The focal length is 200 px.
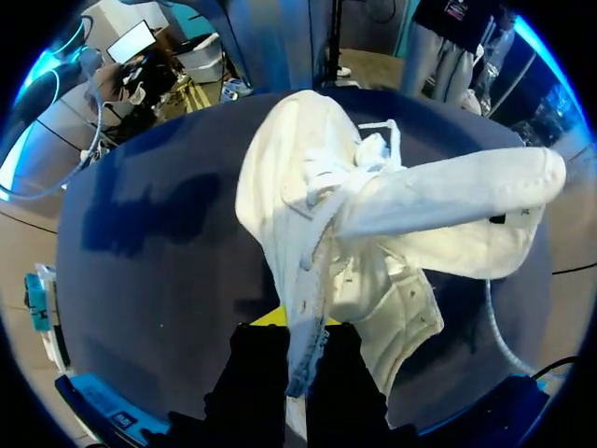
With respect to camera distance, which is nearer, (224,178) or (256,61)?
(224,178)

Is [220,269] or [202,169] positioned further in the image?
[202,169]

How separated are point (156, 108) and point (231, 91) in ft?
3.711

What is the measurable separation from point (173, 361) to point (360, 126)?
1.517 ft

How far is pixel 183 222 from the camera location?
0.844 ft

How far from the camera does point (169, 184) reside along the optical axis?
0.903ft

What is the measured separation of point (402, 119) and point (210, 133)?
33.3 centimetres

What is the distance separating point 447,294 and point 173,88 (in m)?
2.645

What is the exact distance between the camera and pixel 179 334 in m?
0.222

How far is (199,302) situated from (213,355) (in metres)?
0.078

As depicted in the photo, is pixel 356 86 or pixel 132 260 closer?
pixel 132 260

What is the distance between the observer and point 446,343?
18.8cm

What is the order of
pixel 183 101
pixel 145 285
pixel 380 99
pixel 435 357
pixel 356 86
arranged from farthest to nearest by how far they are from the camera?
pixel 183 101
pixel 356 86
pixel 380 99
pixel 145 285
pixel 435 357

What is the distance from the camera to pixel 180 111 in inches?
53.08

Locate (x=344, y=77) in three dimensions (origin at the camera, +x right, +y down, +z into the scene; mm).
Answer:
(389, -1234, 1224)

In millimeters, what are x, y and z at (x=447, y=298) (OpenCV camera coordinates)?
(211, 98, 205)

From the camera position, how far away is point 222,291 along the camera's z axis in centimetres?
23.2

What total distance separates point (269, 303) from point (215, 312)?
7.5 centimetres

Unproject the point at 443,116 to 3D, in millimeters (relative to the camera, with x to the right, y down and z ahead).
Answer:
(296, -227, 266)

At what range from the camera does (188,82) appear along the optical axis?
1468 mm

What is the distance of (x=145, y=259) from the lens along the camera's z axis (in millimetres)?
251

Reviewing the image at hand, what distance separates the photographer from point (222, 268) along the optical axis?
0.239m

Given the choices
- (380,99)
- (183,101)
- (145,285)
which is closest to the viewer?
(145,285)
